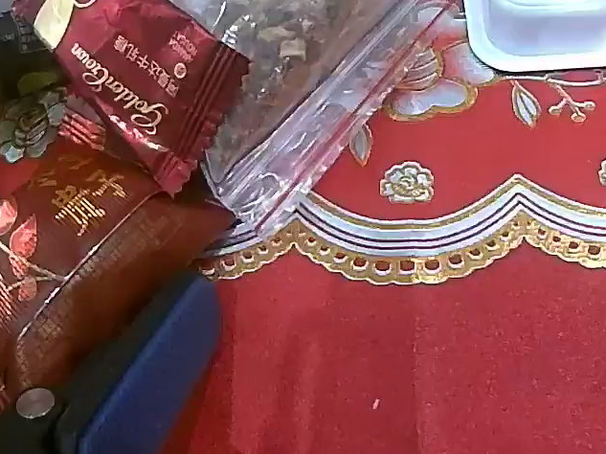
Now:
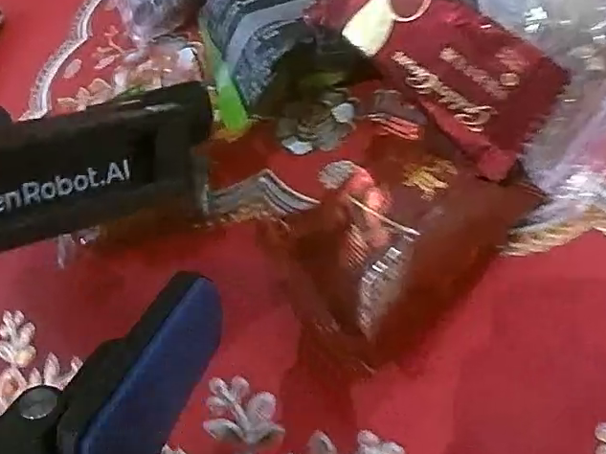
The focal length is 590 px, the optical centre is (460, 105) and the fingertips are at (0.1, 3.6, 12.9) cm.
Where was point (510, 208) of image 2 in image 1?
[193, 228]
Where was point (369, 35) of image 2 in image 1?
[52, 26]
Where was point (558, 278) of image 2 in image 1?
[249, 314]
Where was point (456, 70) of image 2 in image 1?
[130, 62]
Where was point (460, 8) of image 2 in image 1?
out of view
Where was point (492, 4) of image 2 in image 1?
out of view
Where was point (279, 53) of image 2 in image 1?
out of view
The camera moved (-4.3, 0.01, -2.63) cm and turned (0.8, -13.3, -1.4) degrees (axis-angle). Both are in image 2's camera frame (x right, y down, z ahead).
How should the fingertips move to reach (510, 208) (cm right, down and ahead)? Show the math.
In image 1: (193, 228)
Lens distortion: too large to triangulate
Depth by eye ~ 14.8 cm
Right of the camera = (x - centre x) * depth / focal length = (510 - 460) * 14.8 / 590 = 1.3 cm
Down from the camera = (y - centre y) * depth / focal length = (208 - 105) * 14.8 / 590 = 2.6 cm
From the fingertips = (right, down, depth) - fingertips = (1.3, 2.6, 14.8) - (0.1, 3.6, 12.9) = (1.2, -1.0, 1.9) cm
Is that point where the fingertips would close? no
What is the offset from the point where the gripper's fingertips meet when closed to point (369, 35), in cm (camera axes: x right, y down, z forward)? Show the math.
In image 1: (52, 26)
Lens distortion: too large to triangulate
Depth by eye ~ 16.3 cm
Right of the camera = (x - centre x) * depth / focal length = (369 - 460) * 16.3 / 590 = -2.5 cm
Down from the camera = (y - centre y) * depth / focal length = (35 - 105) * 16.3 / 590 = -1.9 cm
From the fingertips = (right, down, depth) - fingertips = (-2.5, -1.9, 16.3) - (0.1, 3.6, 12.9) = (-2.6, -5.5, 3.4) cm
Is that point where the fingertips would close? no
